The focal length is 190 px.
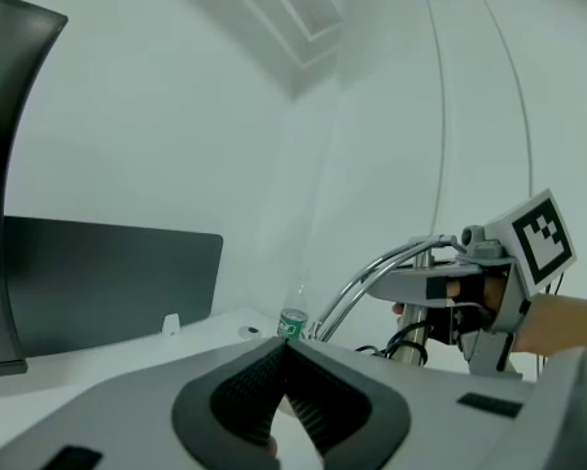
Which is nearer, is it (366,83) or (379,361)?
(379,361)

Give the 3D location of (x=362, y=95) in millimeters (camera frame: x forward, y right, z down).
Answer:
(656, 268, -544)

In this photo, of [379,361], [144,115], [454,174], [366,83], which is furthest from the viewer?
[366,83]

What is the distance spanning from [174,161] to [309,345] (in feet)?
1.473

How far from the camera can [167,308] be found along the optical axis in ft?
1.237

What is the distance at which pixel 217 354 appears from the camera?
8.0 cm

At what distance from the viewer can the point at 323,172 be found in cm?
70.4

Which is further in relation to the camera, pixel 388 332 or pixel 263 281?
pixel 263 281

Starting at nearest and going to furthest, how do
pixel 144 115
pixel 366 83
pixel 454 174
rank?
pixel 144 115, pixel 454 174, pixel 366 83

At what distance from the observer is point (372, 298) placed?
0.582 metres

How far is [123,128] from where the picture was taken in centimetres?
26.9

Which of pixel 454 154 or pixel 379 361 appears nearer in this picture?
pixel 379 361

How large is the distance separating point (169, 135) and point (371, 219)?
0.599 m

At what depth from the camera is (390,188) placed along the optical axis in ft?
1.936

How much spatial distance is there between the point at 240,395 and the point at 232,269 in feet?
1.859

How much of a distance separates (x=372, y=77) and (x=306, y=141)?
40.1cm

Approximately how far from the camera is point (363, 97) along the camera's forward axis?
2.145 feet

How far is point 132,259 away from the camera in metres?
0.293

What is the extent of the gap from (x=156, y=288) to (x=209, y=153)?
341 millimetres

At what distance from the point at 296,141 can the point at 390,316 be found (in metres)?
0.673

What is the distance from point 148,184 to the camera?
1.109 feet

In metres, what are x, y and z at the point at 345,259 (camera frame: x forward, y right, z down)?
(0.641, 0.174, 0.082)

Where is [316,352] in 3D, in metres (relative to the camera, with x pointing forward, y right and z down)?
(0.086, 0.012, 0.058)
